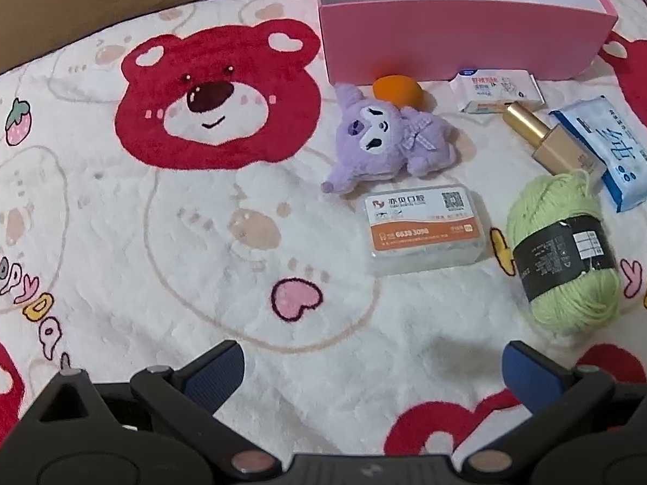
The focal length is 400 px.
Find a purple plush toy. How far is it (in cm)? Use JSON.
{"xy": [392, 138], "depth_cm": 32.0}
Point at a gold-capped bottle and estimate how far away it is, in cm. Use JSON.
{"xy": [549, 141], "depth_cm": 33.6}
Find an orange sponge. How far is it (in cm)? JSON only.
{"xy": [396, 91], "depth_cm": 34.5}
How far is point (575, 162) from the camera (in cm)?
32.9
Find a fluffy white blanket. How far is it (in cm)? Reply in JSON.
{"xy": [147, 252], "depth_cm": 31.1}
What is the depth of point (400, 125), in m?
0.325
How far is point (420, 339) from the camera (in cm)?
29.3
